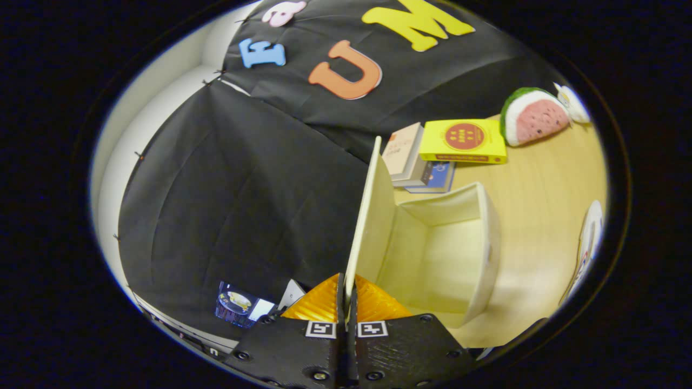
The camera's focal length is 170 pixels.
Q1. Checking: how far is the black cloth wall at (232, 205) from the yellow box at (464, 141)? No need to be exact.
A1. 0.98 metres.

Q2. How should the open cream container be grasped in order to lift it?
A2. Pinch one upright wall firmly.

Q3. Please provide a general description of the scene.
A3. A gripper with black and orange fingers is positioned at the wall of an open cream container on a light wooden surface. Books and a plush item resembling a watermelon slice lie nearby. Colourful letters are attached to black fabric in the background.

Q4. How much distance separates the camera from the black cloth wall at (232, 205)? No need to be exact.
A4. 0.70 metres.

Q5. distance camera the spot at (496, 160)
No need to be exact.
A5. 0.35 metres.

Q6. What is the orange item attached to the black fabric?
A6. A letter U.

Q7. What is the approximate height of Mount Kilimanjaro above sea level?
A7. Mount Kilimanjaro rises approximately 5,895 metres above sea level.

